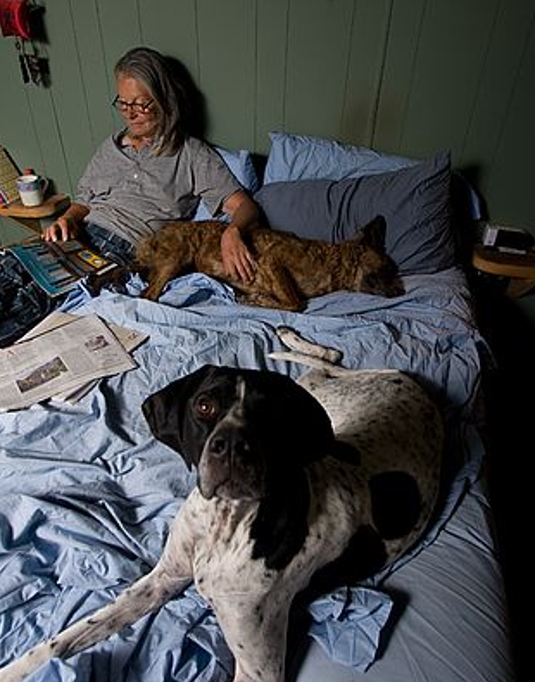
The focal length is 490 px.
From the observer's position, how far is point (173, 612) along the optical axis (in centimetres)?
105

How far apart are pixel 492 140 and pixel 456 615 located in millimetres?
2165

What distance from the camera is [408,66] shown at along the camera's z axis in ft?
7.42

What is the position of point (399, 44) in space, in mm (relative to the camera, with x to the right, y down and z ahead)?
(627, -1409, 2221)

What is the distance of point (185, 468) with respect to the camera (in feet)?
4.38

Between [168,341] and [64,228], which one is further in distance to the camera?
[64,228]

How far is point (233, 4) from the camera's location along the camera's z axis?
92.4 inches

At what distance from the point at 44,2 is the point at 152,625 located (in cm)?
302

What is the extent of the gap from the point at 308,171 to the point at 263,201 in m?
0.28

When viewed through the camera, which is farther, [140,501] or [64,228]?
[64,228]

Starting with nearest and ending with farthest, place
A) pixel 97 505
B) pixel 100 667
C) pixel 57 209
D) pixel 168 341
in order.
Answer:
pixel 100 667, pixel 97 505, pixel 168 341, pixel 57 209

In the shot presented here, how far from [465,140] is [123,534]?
7.50 feet

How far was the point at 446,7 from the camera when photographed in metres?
2.08

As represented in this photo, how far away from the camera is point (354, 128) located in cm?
250

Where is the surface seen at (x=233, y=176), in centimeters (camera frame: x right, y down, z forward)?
(-17, -86, 255)

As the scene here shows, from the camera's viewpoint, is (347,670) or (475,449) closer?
(347,670)

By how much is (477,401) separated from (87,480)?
1.20m

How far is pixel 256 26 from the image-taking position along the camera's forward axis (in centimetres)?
237

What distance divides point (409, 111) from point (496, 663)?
7.53ft

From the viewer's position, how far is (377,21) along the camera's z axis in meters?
2.20

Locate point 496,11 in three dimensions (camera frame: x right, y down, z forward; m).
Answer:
(1.01, -1.46, 2.03)

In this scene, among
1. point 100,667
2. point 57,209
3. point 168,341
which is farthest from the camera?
point 57,209

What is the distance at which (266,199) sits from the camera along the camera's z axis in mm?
2464
